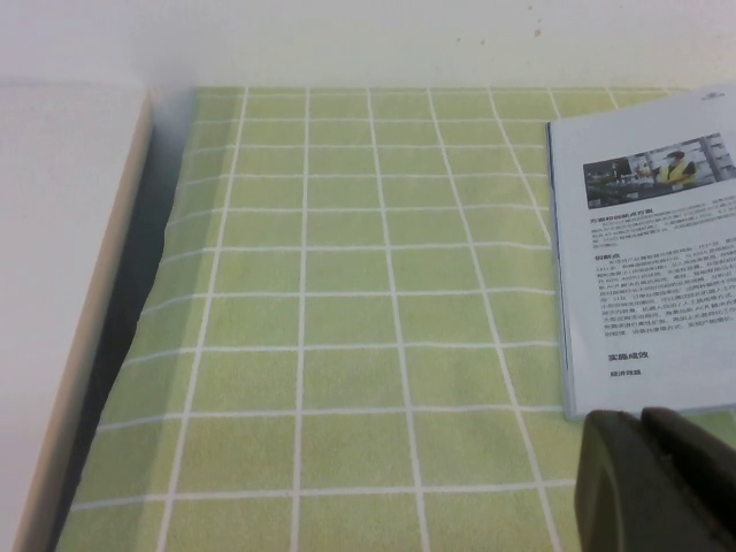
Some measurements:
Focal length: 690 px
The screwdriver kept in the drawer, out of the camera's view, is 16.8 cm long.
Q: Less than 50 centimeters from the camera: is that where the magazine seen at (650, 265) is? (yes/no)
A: yes
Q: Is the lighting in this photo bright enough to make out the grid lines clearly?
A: Yes, bright and even.
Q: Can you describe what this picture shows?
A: A green surface with white grid lines has a printed document with Chinese text and a photo at its right side, with a pale object along the left edge and a dark shape in the lower right corner.
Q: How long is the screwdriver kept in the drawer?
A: The screwdriver is 16.8 cm long.
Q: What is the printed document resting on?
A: It is resting on a green surface with a white grid pattern.
